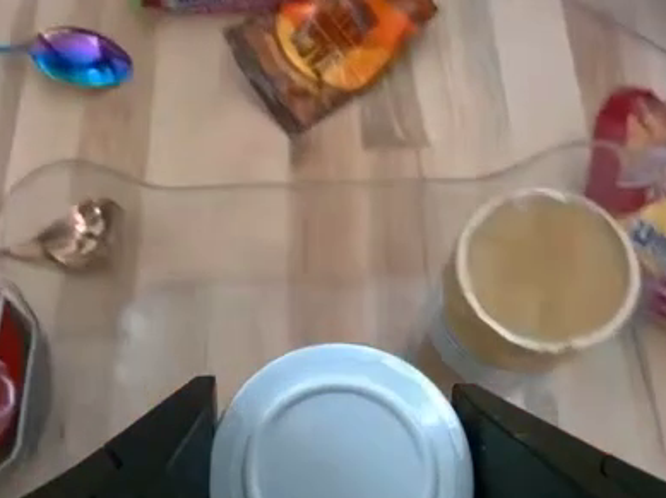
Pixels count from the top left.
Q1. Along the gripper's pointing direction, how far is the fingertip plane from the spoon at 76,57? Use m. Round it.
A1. ~0.29 m

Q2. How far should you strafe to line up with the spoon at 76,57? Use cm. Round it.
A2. Left: 15 cm

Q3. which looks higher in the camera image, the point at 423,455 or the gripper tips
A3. The gripper tips

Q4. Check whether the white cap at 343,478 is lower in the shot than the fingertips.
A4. Yes

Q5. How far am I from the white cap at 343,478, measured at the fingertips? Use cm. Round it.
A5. ~2 cm

